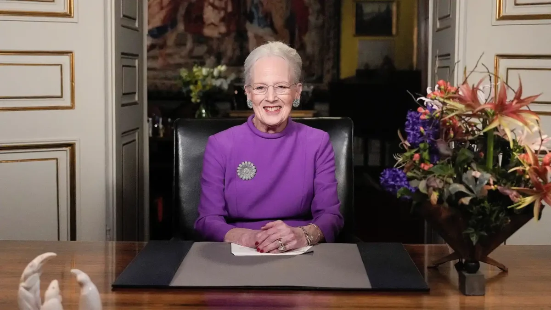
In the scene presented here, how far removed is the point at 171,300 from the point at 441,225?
55cm

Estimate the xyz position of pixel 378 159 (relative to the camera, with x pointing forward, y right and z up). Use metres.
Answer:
(6.14, 0.96, -0.04)

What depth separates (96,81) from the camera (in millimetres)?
2967

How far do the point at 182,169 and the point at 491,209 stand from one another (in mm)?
1173

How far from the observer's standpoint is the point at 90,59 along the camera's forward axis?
2.95 meters

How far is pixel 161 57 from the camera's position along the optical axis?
18.8 feet

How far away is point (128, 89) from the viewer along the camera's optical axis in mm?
3287

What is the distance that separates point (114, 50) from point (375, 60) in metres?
3.66

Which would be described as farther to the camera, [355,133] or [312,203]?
[355,133]

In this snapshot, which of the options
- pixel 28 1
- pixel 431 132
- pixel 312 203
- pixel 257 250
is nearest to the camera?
pixel 431 132

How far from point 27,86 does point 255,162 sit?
1.34 m

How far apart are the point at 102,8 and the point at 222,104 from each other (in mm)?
2904

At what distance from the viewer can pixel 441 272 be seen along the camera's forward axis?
1.45m

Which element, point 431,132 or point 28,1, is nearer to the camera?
point 431,132

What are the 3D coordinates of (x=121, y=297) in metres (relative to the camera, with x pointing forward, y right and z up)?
(1.27, -0.30, -0.28)

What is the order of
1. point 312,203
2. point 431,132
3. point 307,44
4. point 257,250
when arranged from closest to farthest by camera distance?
point 431,132
point 257,250
point 312,203
point 307,44

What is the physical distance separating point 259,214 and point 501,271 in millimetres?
836

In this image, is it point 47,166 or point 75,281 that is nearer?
point 75,281

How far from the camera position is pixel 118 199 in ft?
10.3

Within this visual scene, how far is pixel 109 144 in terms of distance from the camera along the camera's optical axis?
3033 mm

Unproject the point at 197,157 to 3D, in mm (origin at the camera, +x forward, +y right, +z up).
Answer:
(2176, -257, -9)

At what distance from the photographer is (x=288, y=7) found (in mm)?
6000

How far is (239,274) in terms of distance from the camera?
54.2 inches
